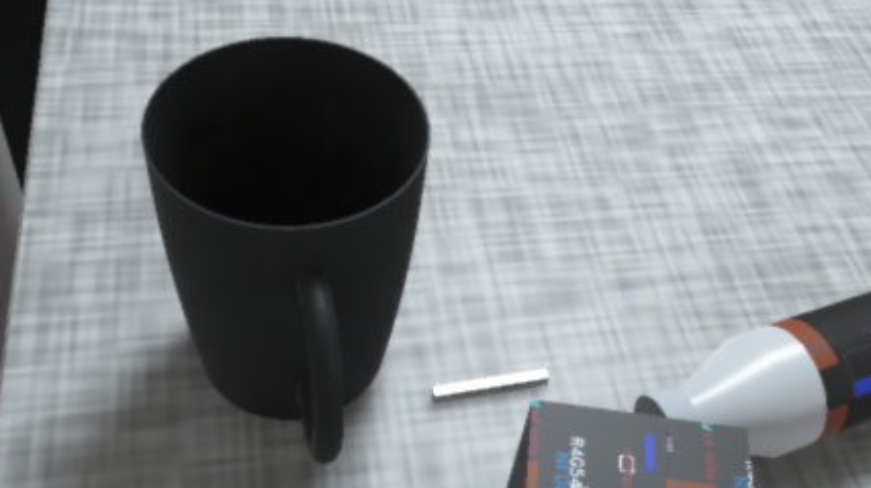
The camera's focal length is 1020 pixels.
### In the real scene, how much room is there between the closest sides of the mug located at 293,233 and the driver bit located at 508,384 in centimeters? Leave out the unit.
2

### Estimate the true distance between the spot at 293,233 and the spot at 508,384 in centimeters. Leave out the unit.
15

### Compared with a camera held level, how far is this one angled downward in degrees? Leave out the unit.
49

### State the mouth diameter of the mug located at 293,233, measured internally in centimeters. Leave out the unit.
9

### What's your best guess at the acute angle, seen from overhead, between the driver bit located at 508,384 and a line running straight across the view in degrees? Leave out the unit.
13

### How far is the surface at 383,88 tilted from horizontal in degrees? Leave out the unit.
89

